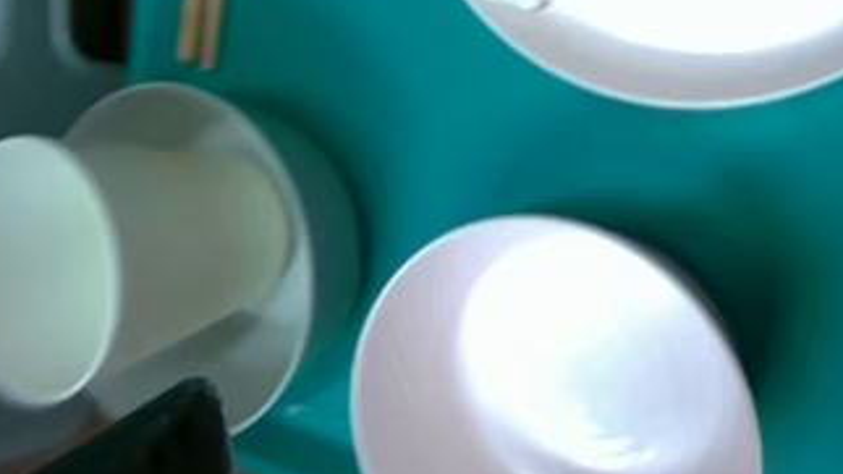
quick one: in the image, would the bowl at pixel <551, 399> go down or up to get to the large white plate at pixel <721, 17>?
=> up
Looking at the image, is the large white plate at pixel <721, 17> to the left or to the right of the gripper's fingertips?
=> right
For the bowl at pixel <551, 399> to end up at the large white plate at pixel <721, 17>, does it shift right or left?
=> right
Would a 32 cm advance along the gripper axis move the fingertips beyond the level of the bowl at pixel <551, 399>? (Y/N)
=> Y
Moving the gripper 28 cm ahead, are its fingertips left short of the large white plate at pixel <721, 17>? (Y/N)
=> N
